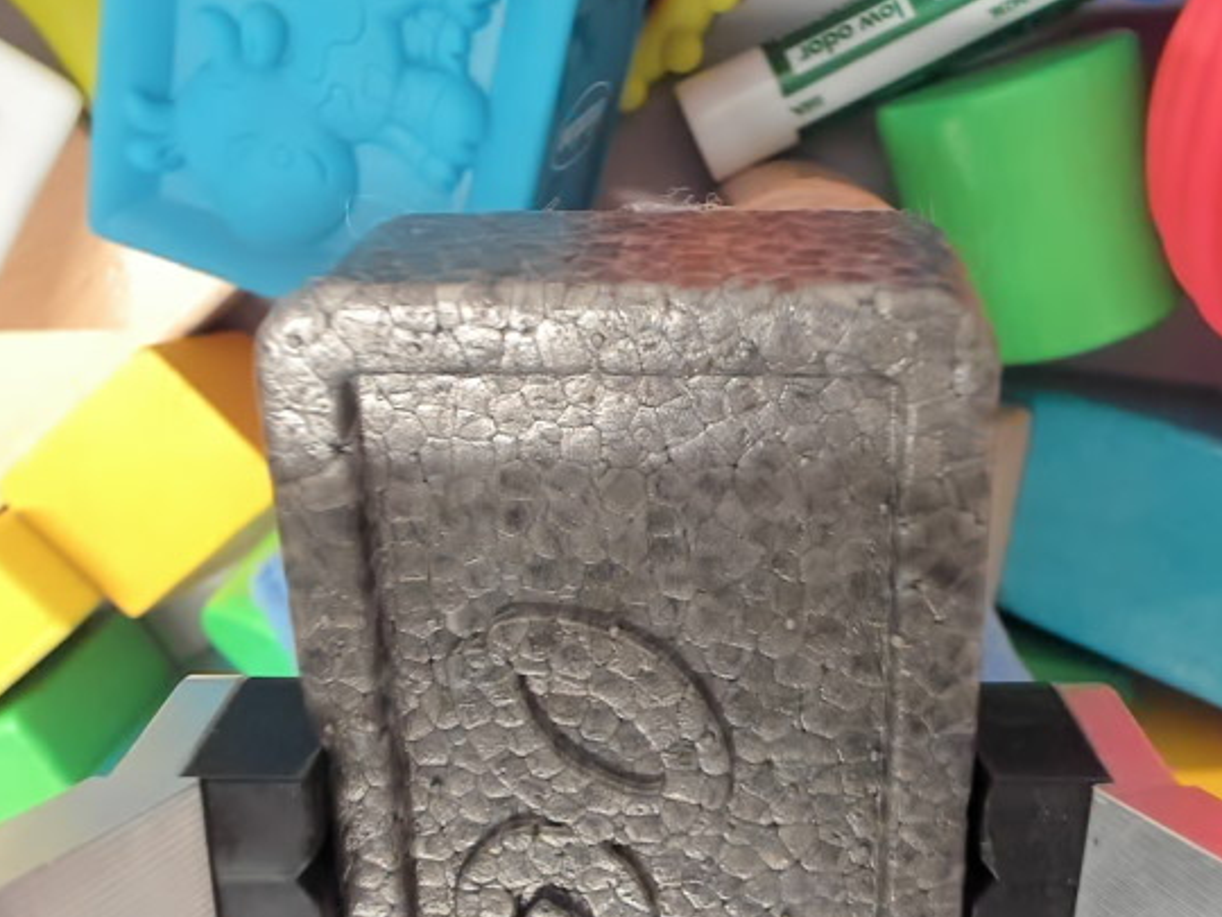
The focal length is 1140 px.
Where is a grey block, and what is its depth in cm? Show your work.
Position in the image: (632, 481)
Endpoints: (293, 580), (980, 580)
Apparent span = 980 - 293 = 687 px
Physical span: about 5.2 cm
Depth = focal length * physical span / apparent span = 1140 * 5.2 / 687 = 8.6 cm
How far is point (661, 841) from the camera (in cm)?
9.5
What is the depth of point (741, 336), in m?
0.080
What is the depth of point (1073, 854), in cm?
9.4
